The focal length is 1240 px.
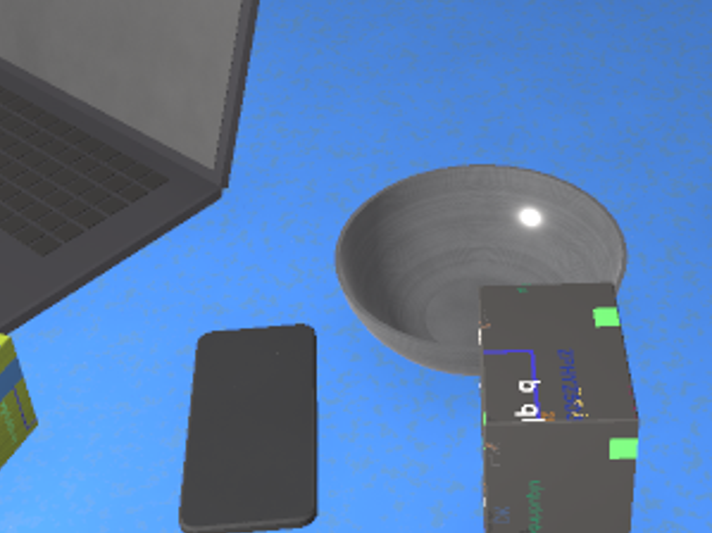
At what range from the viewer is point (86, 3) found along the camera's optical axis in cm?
96.6

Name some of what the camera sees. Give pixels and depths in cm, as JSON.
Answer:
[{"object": "bowl", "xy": [463, 246], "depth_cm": 82.6}, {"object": "laptop", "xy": [39, 96], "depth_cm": 101.8}, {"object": "box", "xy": [556, 465], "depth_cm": 52.7}, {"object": "phone", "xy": [251, 434], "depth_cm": 72.1}]

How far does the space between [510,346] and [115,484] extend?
275 millimetres

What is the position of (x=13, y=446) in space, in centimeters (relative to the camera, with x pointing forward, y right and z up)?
(73.2, -19.5, -10.1)

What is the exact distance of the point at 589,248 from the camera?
2.576ft

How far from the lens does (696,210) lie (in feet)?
2.82

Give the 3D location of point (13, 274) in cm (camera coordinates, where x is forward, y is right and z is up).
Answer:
(84.3, -22.8, -0.5)

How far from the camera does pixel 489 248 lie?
0.82m

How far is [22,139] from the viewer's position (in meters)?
0.97

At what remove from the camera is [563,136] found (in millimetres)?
940

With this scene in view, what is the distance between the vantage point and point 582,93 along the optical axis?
0.98 meters

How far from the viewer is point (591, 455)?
1.713ft
